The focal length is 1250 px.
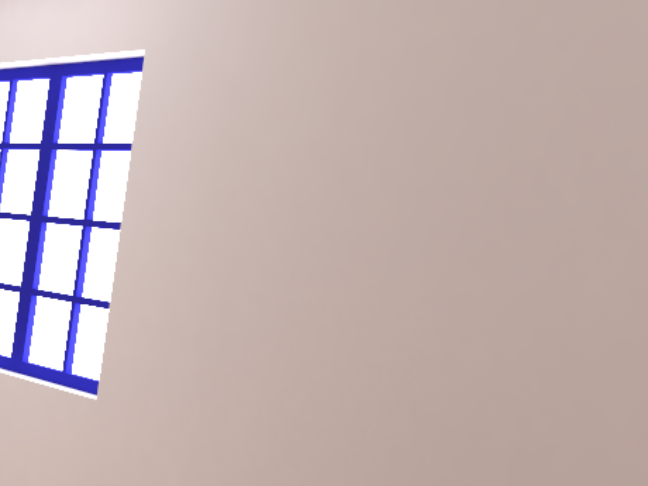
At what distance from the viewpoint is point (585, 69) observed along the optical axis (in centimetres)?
346

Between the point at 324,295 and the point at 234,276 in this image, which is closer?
the point at 324,295

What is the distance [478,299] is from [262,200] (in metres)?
1.09

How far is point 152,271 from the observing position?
4.87 metres

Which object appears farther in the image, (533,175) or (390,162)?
(390,162)

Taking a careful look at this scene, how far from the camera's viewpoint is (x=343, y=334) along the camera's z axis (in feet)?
13.2

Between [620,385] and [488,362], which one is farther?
[488,362]

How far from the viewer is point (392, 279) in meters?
3.90

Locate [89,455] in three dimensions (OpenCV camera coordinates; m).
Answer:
(-0.95, 0.86, 5.03)

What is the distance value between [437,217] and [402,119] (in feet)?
1.21

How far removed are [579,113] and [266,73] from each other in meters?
1.41

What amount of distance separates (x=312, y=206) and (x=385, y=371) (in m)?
0.67

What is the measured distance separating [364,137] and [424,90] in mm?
285

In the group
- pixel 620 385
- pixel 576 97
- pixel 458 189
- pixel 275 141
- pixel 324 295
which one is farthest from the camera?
pixel 275 141

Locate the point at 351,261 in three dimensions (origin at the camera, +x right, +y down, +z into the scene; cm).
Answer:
(9, 6, 405)

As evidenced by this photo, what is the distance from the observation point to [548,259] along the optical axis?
3.46m

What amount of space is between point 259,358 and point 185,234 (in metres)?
0.67

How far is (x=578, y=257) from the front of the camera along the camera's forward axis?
11.1 feet

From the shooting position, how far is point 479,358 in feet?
11.8

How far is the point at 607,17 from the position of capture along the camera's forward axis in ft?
11.2

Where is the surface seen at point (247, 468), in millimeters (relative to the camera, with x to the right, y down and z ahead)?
(-265, 779, 4293)

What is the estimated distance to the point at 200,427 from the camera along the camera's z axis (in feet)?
14.8

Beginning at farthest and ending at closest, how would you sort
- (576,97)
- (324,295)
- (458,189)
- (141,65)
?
1. (141,65)
2. (324,295)
3. (458,189)
4. (576,97)
